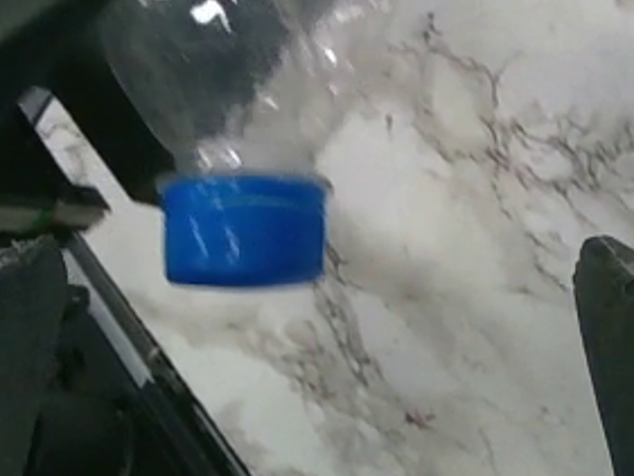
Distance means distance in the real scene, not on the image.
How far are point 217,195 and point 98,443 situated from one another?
0.322m

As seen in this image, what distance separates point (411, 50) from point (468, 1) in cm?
3.6

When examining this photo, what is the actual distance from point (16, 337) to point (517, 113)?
280 millimetres

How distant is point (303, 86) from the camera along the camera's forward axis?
0.156 meters

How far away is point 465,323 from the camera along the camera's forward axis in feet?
1.197

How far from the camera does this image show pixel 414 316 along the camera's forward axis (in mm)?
381

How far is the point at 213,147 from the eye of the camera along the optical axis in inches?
6.09

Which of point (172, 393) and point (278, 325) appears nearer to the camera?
point (278, 325)

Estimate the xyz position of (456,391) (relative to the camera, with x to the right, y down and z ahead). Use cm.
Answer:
(5.6, 6.1, 36.0)

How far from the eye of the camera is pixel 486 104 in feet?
1.255

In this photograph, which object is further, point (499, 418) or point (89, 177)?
point (89, 177)

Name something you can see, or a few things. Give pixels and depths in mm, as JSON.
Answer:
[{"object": "cap", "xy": [242, 231], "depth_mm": 151}]

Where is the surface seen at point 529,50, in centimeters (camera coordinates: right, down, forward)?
(9.2, -8.1, 37.5)

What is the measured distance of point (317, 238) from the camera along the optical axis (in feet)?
0.525

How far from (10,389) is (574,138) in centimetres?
27.3

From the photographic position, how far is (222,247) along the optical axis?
0.152 m

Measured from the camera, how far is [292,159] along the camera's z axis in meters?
0.159

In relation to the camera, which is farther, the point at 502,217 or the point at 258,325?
the point at 258,325
